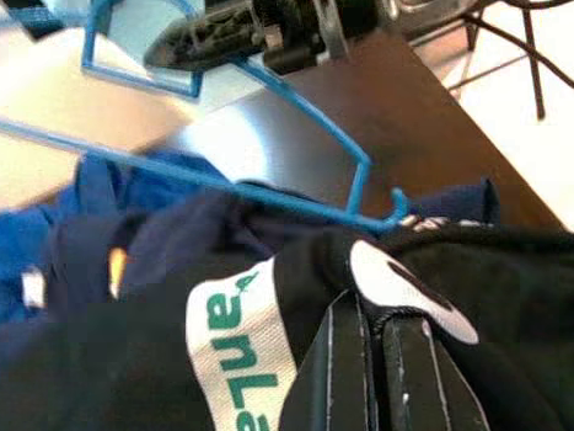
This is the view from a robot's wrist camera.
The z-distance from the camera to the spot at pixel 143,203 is 425mm.
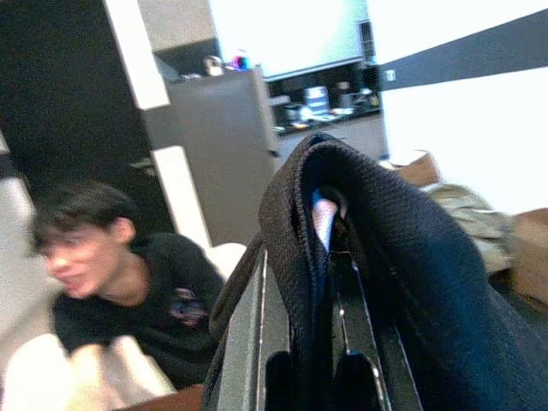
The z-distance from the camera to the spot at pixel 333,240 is 83mm.
